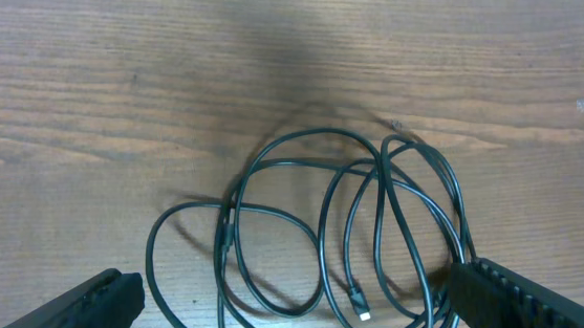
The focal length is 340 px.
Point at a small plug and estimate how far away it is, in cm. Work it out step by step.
Pixel: (358, 298)
Endpoints: (354, 287), (364, 319)
Span in pixels = √((364 − 354)² + (319 − 287)²) = 34 px
Real span ≈ 2.6 cm
Distance from the camera = focal length × real span / span in pixels = 340 × 2.6 / 34 = 26.0 cm
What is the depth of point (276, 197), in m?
0.292
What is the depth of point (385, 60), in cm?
34.1
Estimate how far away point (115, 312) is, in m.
0.087
